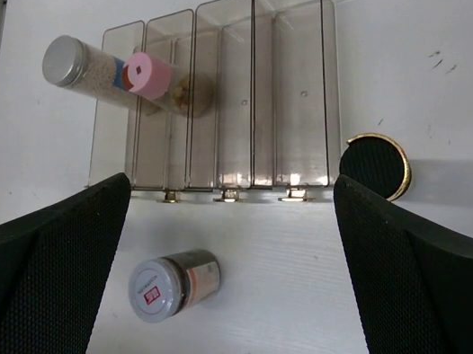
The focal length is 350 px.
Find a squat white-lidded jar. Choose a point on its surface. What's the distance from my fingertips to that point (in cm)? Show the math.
Where the fingertips would meet: at (230, 181), depth ≈ 14.9 cm
Squat white-lidded jar: at (167, 284), depth ≈ 35.1 cm
Ahead = object depth - fingertip depth = 35.1 - 14.9 = 20.2 cm
Right of the fingertips ≈ -7.1 cm
Down from the fingertips ≈ 13.0 cm
Distance = sqrt(ahead^2 + right^2 + down^2) = sqrt(20.2^2 + (-7.1)^2 + 13.0^2) = 25.0 cm
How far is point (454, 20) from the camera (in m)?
0.356
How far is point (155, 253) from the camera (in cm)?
47.8
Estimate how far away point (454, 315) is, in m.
0.063
